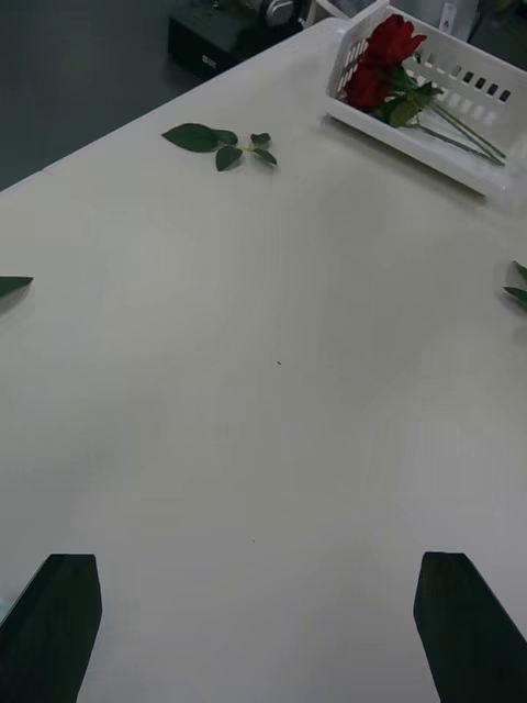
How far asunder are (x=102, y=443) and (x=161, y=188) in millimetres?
330

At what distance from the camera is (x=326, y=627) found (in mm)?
312

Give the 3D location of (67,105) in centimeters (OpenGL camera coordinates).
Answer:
(-82.6, 105.1, -181.8)

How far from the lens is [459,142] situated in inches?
29.98

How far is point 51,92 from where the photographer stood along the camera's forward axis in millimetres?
1839

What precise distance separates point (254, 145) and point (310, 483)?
1.604ft

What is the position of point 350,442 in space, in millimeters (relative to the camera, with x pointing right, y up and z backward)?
(83, -84, -399)

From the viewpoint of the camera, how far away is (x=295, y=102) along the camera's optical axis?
721 mm

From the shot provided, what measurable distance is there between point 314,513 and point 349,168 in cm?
51.5

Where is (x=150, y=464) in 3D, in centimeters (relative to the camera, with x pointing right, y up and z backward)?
(-8.9, -9.1, -34.7)

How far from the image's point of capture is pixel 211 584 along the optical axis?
1.018 ft

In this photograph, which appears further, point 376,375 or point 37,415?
point 376,375

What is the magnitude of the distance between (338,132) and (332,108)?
0.123 ft

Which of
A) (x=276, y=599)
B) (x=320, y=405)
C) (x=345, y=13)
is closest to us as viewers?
(x=276, y=599)

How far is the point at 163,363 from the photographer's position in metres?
0.399

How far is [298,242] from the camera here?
533 mm

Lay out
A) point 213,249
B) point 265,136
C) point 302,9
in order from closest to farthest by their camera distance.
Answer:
point 213,249 < point 265,136 < point 302,9

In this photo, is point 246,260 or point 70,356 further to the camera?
point 246,260

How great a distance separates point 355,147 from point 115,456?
60.0 centimetres

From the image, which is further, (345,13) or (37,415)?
(345,13)

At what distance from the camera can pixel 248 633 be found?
300mm

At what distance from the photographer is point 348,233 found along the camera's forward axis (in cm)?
56.6

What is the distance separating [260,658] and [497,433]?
0.316 metres
